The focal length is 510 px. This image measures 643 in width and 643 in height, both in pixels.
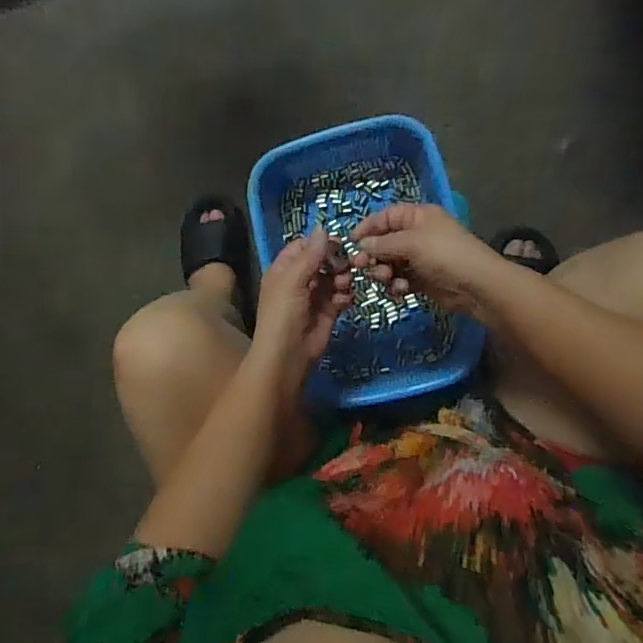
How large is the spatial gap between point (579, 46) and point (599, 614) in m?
0.814

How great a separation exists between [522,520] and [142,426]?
32.1 centimetres

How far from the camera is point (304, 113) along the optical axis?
0.951m

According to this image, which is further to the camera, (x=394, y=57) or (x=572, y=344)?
(x=394, y=57)

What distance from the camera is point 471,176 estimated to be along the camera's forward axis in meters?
0.878

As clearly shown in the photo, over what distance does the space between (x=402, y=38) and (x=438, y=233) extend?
668mm

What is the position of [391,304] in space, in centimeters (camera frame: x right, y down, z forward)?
(8.2, -2.0, 59.1)

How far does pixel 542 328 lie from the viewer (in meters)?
0.373

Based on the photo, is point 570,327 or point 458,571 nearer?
point 458,571

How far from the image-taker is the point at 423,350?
1.931 ft

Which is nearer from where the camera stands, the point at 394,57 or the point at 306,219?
the point at 306,219

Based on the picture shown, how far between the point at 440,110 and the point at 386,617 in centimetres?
86.0

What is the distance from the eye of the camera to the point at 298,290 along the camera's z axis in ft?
1.394

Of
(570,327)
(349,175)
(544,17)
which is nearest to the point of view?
(570,327)

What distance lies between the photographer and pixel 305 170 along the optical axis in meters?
0.601

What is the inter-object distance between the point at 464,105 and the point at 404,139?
1.253 ft

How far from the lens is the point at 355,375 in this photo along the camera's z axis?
0.601 metres

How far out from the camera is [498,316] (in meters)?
0.390

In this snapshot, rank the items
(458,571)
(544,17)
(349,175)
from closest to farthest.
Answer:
(458,571) < (349,175) < (544,17)

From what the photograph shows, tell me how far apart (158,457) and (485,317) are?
30.9 centimetres

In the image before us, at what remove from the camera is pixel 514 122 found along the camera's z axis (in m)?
0.843

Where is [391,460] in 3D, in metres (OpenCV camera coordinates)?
(0.064, 0.128, 0.468)

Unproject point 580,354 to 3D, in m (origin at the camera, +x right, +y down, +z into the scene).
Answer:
(0.185, 0.024, 0.365)
